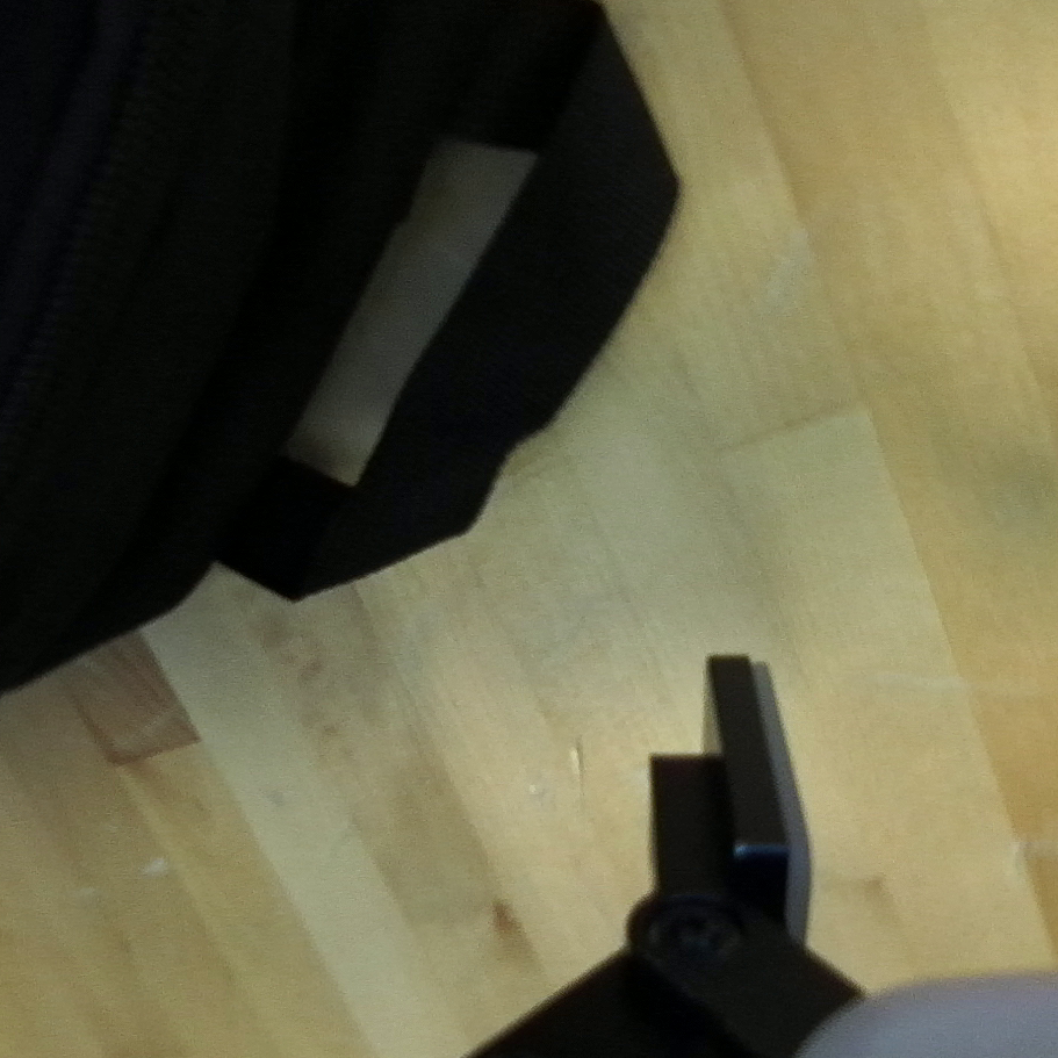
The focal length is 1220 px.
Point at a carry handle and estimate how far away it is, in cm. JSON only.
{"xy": [552, 103], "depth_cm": 20.4}
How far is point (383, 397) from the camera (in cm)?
23.9
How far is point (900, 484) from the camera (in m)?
0.220
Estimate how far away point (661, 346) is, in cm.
22.1
